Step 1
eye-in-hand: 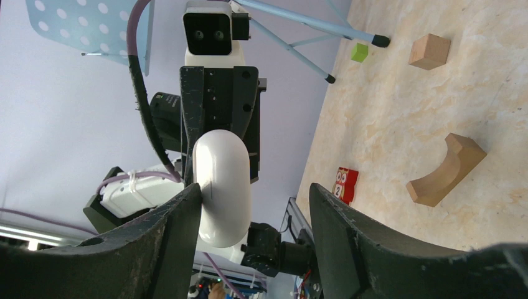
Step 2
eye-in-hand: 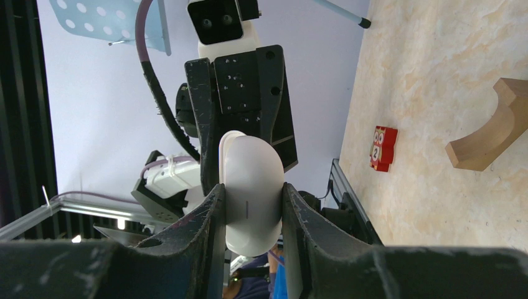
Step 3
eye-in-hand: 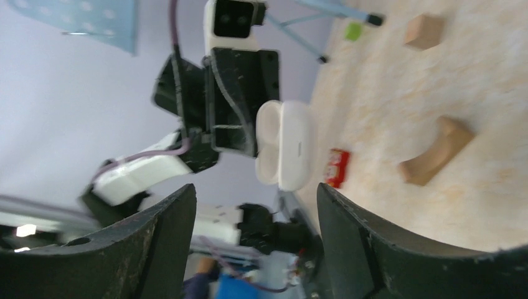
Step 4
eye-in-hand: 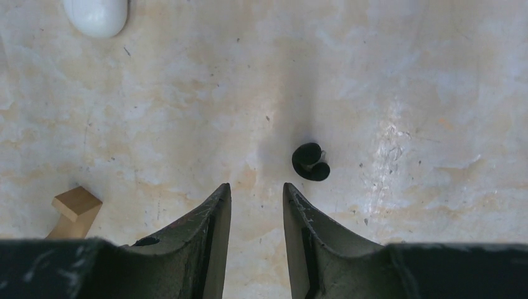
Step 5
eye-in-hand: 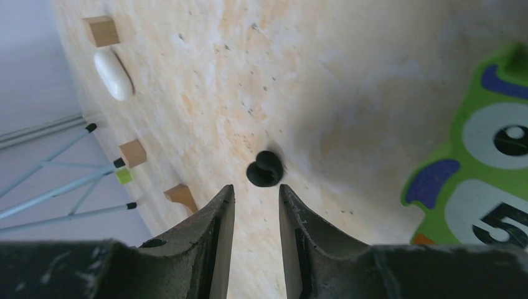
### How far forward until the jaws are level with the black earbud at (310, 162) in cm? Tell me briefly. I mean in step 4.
Looks like 2.8 centimetres.

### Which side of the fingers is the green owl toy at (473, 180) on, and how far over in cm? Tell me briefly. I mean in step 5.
6.2 centimetres to the right, approximately.

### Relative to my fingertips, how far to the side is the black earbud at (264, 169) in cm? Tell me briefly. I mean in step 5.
Looks like 0.4 centimetres to the right.

